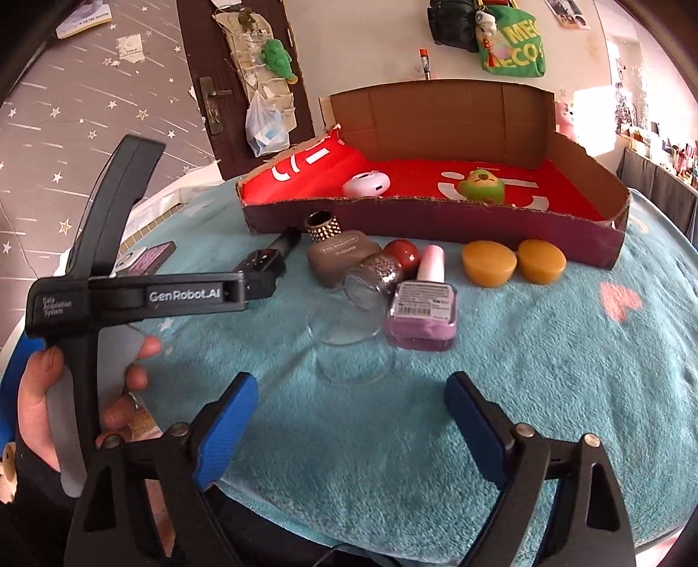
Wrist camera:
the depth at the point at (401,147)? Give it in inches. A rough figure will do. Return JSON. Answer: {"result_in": 15}
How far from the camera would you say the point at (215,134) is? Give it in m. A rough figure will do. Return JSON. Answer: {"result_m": 0.78}
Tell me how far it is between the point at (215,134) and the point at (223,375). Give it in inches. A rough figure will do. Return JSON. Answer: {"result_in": 41}
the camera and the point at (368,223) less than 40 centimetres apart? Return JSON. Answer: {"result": true}
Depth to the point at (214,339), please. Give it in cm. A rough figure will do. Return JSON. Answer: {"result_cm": 17}
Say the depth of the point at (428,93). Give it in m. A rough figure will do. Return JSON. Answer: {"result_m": 0.30}
